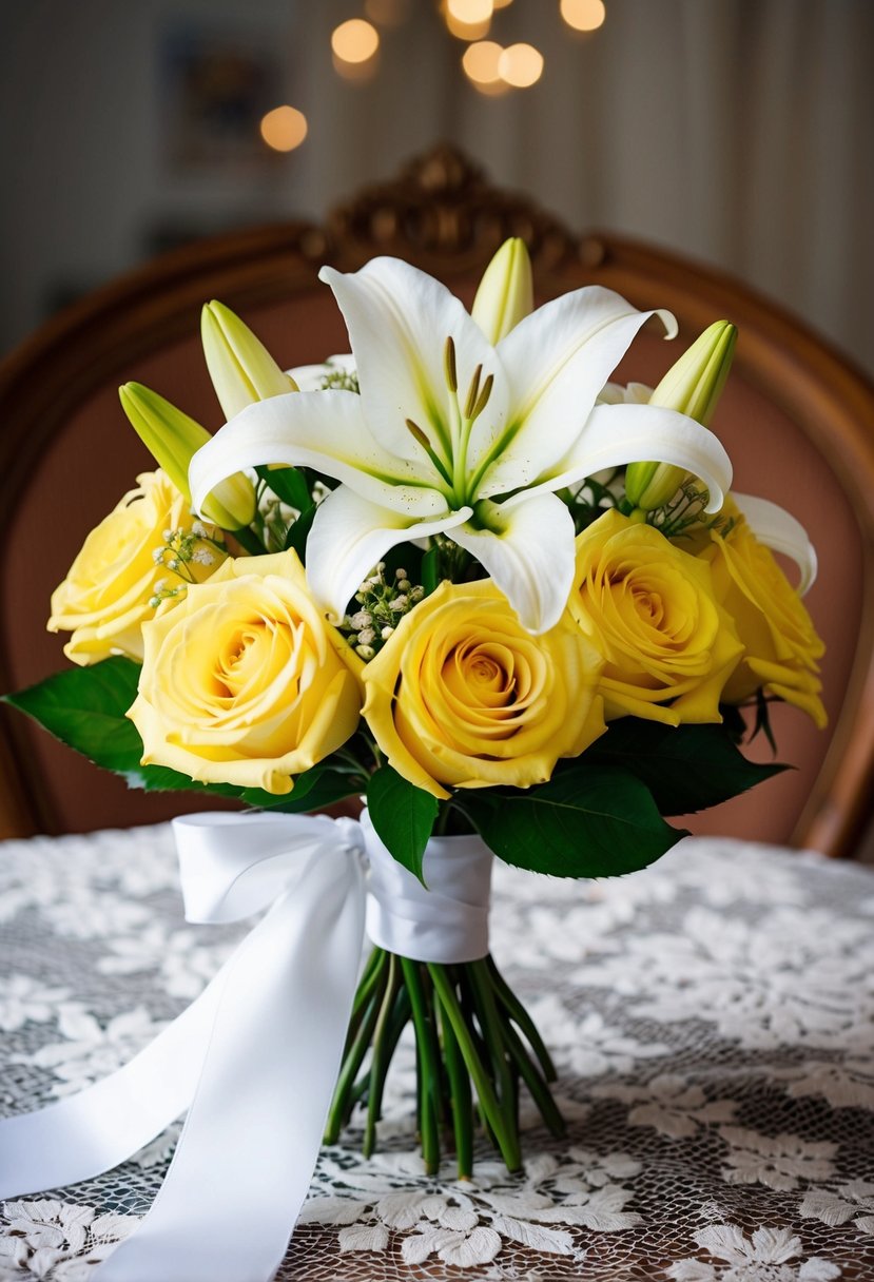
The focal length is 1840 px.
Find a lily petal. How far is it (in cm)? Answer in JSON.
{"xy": [315, 447], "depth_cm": 62.2}
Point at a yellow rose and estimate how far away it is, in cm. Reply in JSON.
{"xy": [246, 680], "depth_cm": 61.0}
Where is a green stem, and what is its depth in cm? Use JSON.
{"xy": [380, 1055], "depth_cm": 70.6}
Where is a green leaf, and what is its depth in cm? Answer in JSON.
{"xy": [575, 823], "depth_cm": 63.0}
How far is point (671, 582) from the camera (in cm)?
63.1
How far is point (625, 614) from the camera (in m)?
0.62
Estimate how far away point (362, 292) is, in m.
0.64
